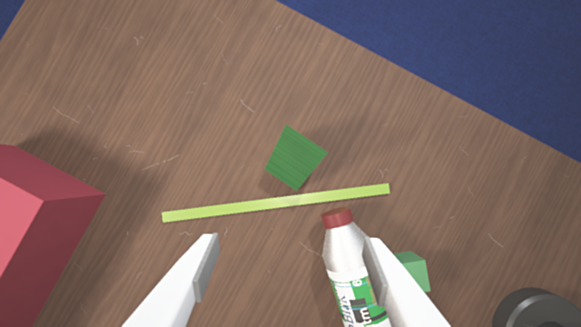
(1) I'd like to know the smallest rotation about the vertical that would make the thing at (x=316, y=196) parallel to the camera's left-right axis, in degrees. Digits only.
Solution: 7
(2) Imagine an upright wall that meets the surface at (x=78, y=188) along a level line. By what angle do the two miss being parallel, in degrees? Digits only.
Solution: 0
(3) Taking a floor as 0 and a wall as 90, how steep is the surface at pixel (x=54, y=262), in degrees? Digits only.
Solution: 90
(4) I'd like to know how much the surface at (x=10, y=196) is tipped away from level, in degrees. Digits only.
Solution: 0
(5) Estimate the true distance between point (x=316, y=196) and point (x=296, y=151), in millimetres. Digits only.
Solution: 69
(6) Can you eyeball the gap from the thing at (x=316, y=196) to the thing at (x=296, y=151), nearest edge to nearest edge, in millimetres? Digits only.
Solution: 4
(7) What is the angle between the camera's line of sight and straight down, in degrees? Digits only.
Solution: 3
